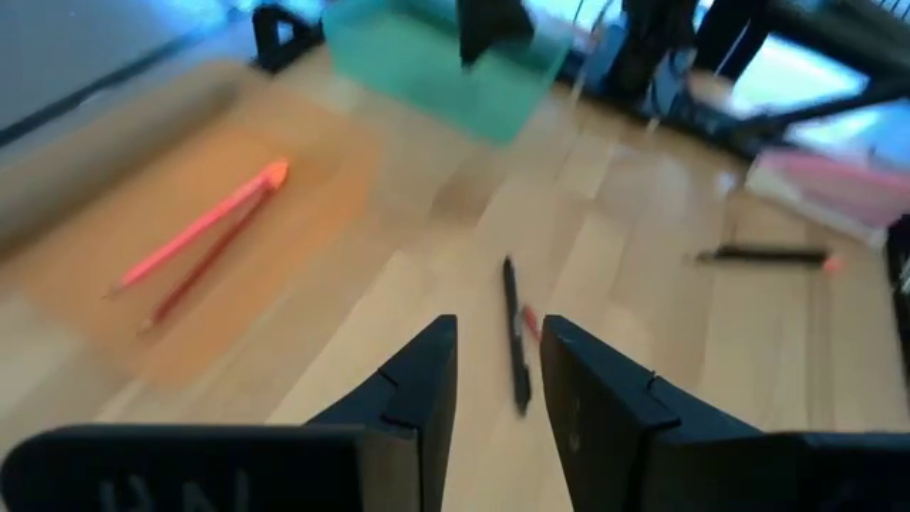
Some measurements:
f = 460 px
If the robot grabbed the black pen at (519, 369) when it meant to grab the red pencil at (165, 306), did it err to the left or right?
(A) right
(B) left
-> A
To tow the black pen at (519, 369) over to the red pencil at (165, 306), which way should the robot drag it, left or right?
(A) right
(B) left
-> B
